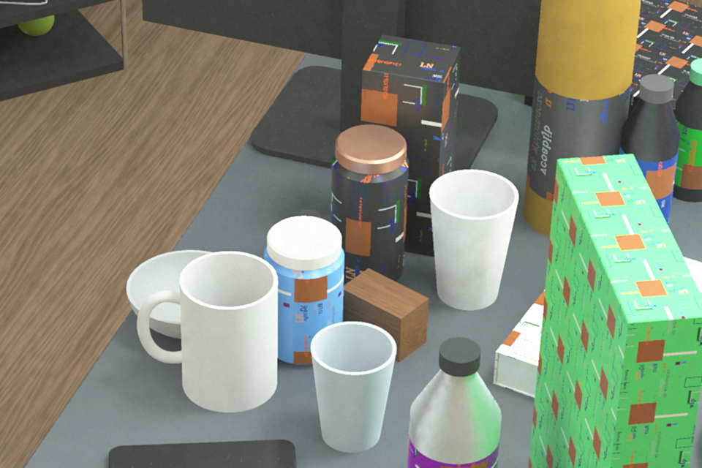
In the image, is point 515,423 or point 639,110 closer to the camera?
point 515,423

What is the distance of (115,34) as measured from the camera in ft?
12.39

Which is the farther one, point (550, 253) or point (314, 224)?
point (314, 224)

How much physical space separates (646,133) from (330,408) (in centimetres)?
41.4

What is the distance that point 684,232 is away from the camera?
2018 millimetres

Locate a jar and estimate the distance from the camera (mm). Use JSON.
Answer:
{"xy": [305, 282], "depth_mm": 1783}

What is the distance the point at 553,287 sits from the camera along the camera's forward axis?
160.7 centimetres

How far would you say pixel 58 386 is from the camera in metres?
2.97

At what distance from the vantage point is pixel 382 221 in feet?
6.18

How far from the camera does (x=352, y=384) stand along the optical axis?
1696 millimetres

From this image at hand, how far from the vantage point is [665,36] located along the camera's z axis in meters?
2.21

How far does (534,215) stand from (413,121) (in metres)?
0.18

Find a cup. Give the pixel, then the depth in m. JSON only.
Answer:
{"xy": [352, 382], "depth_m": 1.695}

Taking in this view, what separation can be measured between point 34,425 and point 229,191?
951mm

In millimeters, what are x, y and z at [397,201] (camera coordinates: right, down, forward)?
(41, -29, 1881)

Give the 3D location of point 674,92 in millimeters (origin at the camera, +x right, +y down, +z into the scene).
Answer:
(321, -140, 2121)

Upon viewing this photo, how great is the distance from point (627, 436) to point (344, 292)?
44.2 cm

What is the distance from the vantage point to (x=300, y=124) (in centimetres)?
214.0
